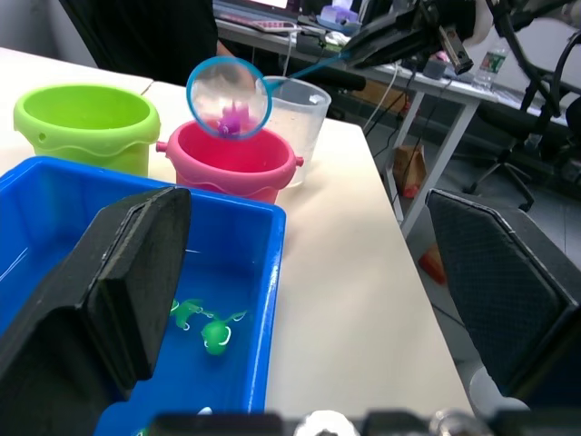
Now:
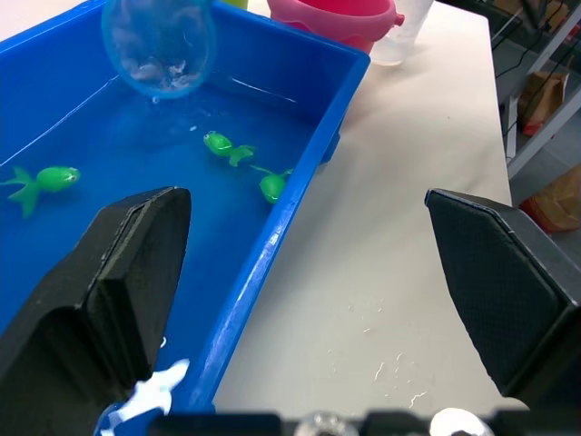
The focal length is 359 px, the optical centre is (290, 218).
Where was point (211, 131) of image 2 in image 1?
hidden
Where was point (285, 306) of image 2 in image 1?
out of view
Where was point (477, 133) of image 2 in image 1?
[370, 226]
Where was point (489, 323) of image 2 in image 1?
on the gripper
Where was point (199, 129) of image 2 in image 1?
hidden
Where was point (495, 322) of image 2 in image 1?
on the gripper
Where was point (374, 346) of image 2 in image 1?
out of view
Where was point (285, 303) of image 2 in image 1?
out of view
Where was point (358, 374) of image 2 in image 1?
out of view
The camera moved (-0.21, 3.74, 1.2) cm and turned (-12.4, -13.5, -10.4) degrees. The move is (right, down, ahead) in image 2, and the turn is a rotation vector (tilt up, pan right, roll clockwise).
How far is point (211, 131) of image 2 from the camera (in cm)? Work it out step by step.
In image 1: hidden, so can't triangulate
Depth ≈ 27.5 cm
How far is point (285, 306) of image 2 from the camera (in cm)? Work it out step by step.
In image 1: out of view, so can't triangulate
Depth ≈ 21.9 cm
